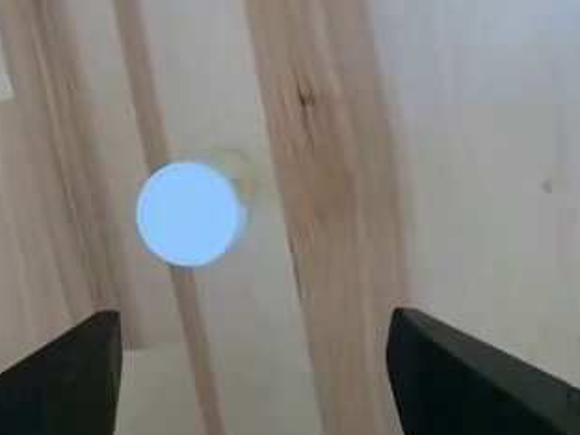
Is it the case that the pale-capped bottle @ (194, 214) is closer to the camera than the point at (553, 242)? Write 1 for yes and 0 for no. Answer: 1
please estimate depth for the point at (67, 93)
I need it in millimetres. Answer: The point at (67, 93) is at a depth of 205 mm.
How far does the point at (393, 355) lie from the point of view of this shot (millimetres)? Answer: The estimated depth of the point at (393, 355) from the camera is 108 mm.
Find the depth of the point at (480, 136). I need it in millimetres. Answer: The point at (480, 136) lies at roughly 203 mm from the camera.
